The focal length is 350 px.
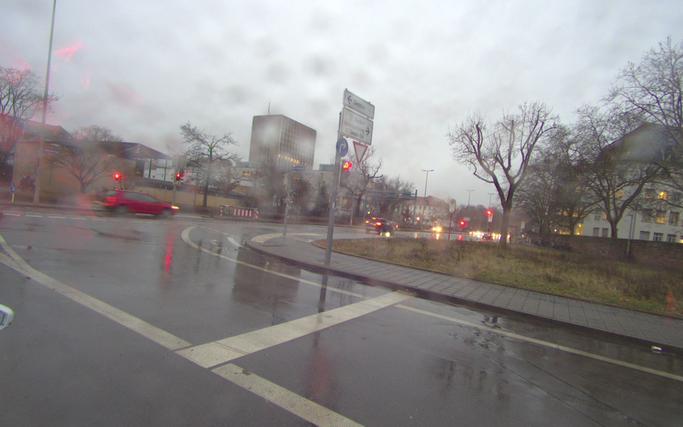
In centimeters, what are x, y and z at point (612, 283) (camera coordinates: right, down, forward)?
(900, 195, 1172)

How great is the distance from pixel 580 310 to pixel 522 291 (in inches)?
67.3

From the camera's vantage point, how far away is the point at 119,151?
39178 mm

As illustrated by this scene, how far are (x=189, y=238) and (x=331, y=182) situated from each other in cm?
637

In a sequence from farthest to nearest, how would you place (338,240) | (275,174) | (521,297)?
(275,174)
(338,240)
(521,297)

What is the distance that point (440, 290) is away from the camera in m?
8.65

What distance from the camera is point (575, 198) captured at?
4506 cm

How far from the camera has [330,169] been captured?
11209mm

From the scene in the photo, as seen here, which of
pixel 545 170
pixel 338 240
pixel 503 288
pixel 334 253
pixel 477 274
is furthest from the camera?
pixel 545 170

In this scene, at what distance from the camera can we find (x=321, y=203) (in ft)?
257

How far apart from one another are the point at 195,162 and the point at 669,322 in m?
55.7

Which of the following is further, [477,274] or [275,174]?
[275,174]

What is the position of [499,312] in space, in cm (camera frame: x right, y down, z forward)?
(342, 188, 765)

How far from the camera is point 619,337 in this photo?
6.56 metres

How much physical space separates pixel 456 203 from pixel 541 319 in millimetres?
24359

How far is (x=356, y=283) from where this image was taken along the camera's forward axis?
28.9 ft

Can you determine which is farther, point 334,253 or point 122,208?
point 122,208

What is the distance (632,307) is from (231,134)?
177 feet

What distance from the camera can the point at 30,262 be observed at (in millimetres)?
10448

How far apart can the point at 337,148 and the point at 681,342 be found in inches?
351

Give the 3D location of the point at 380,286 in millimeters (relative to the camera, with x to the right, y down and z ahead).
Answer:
(968, 1561, 8964)

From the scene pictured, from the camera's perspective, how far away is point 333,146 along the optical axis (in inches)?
435

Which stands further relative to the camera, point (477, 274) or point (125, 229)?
point (125, 229)
